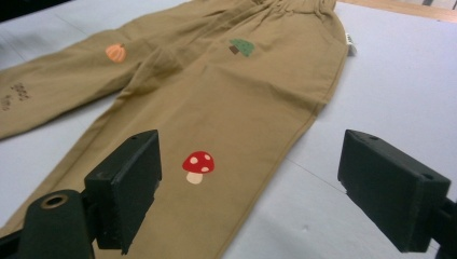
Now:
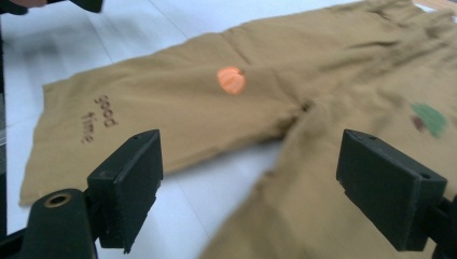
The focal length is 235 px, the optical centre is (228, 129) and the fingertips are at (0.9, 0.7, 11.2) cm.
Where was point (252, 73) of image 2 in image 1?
[130, 45]
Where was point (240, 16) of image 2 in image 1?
[133, 16]
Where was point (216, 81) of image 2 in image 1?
[105, 55]
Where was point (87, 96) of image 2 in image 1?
[5, 86]
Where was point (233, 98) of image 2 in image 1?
[119, 65]
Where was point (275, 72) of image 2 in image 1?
[145, 41]
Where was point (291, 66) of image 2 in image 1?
[157, 34]
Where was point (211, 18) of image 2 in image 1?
[110, 22]
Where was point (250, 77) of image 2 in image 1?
[128, 47]
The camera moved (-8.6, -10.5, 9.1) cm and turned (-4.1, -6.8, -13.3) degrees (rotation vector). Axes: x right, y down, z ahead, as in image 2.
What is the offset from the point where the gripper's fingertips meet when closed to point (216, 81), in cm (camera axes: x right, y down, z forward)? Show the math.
In image 1: (105, 55)
Lens distortion: small
Corrected for the turn = (105, 55) rotated by (4.1, 6.8, 13.3) degrees = (157, 17)
Parallax in y = 17 - 81 = -64 px
Pixels from centre = 17 - 129 = -112 px
Depth = (focal length × move down - pixels from centre × move ahead) / parallax = (235 × (-10.5) - (-112) × 9.1) / (-64) = (-2467.5 - (-1019.2)) / (-64) = -1448.3 / (-64) = 22.6 cm
Right of the camera = (x - centre x) × depth / focal length = (216 - 228) × 22.6 / 235 = -1.2 cm
Down from the camera = (y - centre y) × depth / focal length = (81 - 129) × 22.6 / 235 = -4.6 cm
From the fingertips = (right, down, depth) - fingertips = (-1.2, -4.6, 22.6) - (0.9, 0.7, 11.2) = (-2.1, -5.3, 11.4) cm
Between the fingers? no
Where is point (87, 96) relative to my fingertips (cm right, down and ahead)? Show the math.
In image 1: (5, 86)
Lens distortion: small
Corrected for the turn = (5, 86) rotated by (4.1, 6.8, 13.3) degrees = (65, 30)
Parallax in y = 30 - 96 = -66 px
Pixels from centre = 30 - 129 = -99 px
Depth = (focal length × move down - pixels from centre × move ahead) / parallax = (235 × (-10.5) - (-99) × 9.1) / (-66) = (-2467.5 - (-900.9)) / (-66) = -1566.6 / (-66) = 23.7 cm
Right of the camera = (x - centre x) × depth / focal length = (87 - 228) × 23.7 / 235 = -14.2 cm
Down from the camera = (y - centre y) × depth / focal length = (96 - 129) × 23.7 / 235 = -3.3 cm
From the fingertips = (right, down, depth) - fingertips = (-14.2, -3.3, 23.7) - (0.9, 0.7, 11.2) = (-15.1, -4.0, 12.5) cm
Between the fingers? no
